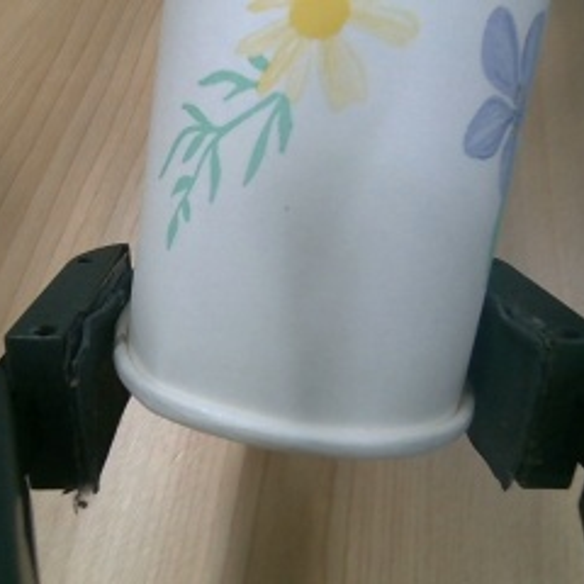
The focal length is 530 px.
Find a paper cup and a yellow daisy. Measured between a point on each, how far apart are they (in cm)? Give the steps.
Paper cup: pixel (341, 103), depth ≈ 6.0 cm
Yellow daisy: pixel (302, 40), depth ≈ 6.0 cm
Difference in the image plane ≈ 0.8 cm
Depth difference = 6.0 - 6.0 = 0.0 cm
Distance = sqrt(difference in the image plane^2 + depth difference^2) = sqrt(0.8^2 + 0.0^2) = 0.8 cm
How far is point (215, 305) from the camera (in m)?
0.069
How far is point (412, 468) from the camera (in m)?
0.141
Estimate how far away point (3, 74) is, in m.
0.236
